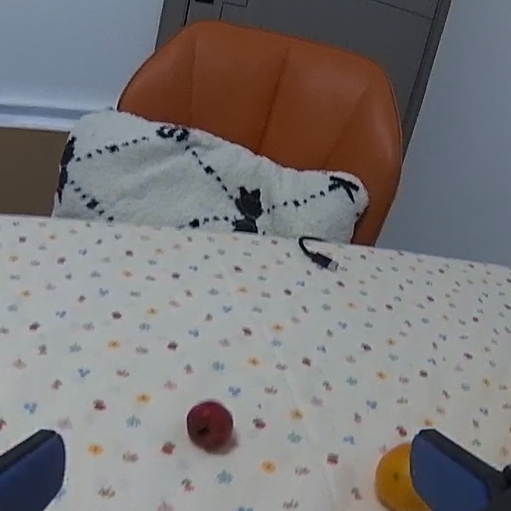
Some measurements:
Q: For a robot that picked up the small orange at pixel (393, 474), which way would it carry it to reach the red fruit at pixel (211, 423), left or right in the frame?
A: Left.
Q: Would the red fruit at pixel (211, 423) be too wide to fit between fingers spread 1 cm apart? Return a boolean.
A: True
